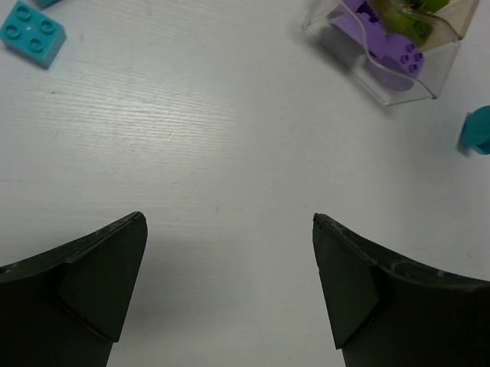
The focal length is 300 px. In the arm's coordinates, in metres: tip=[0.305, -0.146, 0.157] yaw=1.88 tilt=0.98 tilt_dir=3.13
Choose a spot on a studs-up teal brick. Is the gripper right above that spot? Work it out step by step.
Studs-up teal brick: pixel (29, 34)
Going straight down, the gripper lands at: (168, 207)
Offset right in the image ≈ -0.108 m
Offset up in the image ≈ 0.130 m
Image right, in the arm's axes = (cos(yaw), sin(yaw)) = (cos(1.88), sin(1.88)) = (-0.304, 0.953)
Image up, in the arm's axes = (-sin(yaw), cos(yaw)) = (-0.953, -0.304)
Move = offset right * image right + offset up * image up = -0.108 * (-0.304, 0.953) + 0.130 * (-0.953, -0.304) = (-0.091, -0.142) m
New position = tip + move = (0.305, -0.146) + (-0.091, -0.142) = (0.214, -0.288) m
Distance to move = sqrt((-0.091)^2 + (-0.142)^2) = 0.169 m
Lined up (within 0.02 m)? 0.169 >= 0.02, so no
